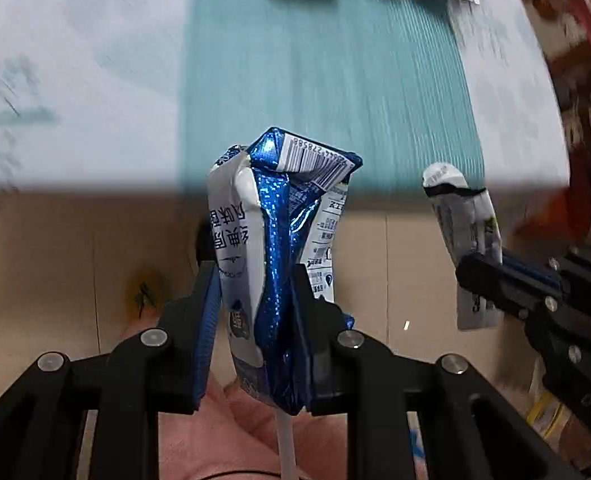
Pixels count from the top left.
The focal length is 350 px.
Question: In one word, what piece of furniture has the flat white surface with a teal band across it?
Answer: Table

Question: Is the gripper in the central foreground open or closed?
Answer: Closed around an object

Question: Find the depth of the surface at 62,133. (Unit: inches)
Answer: 8.2

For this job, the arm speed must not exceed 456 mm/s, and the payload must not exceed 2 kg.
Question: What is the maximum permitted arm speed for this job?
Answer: The maximum permitted arm speed is 456 mm/s.

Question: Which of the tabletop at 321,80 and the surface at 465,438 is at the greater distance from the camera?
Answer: tabletop at 321,80

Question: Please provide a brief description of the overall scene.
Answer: A black gripper holds a crumpled, shiny blue-and-white package in front of a white table with a teal band across it. A second black gripper at the right holds a smaller grey, white and black item. Pale floor tiles and pink fabric are visible below.

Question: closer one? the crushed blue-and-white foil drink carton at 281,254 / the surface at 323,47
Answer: crushed blue-and-white foil drink carton at 281,254

